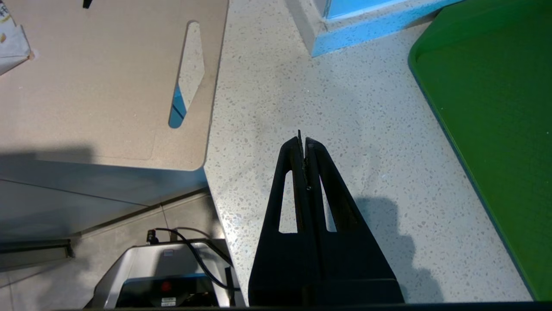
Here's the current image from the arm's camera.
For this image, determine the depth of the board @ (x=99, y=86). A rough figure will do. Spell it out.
three hundred thirty-seven millimetres
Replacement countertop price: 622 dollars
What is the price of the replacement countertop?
622 dollars
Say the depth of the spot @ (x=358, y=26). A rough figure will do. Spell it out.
three hundred twenty-five millimetres
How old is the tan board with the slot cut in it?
Can't tell from the photo.
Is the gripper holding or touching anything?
No, the gripper's fingers are closed with nothing visible between them.
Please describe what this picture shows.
A black gripper points over a speckled pale countertop, with a green tray-like object on the right, a blue object at the top, and a tan board with a cutout on the left.
